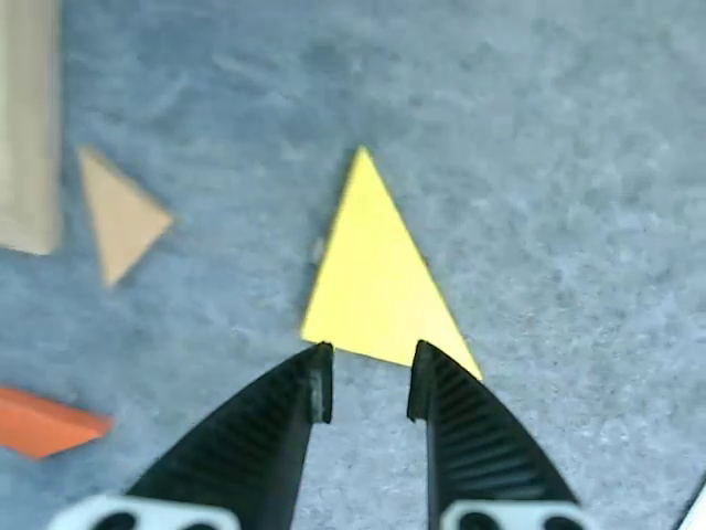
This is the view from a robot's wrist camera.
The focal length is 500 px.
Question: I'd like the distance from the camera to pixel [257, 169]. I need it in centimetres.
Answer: approximately 16.3 cm

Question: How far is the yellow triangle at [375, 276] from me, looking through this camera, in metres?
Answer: approximately 0.167 m

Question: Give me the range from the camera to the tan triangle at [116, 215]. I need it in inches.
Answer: approximately 6.3 in

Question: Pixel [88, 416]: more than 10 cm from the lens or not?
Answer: yes

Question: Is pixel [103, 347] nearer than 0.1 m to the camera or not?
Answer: no

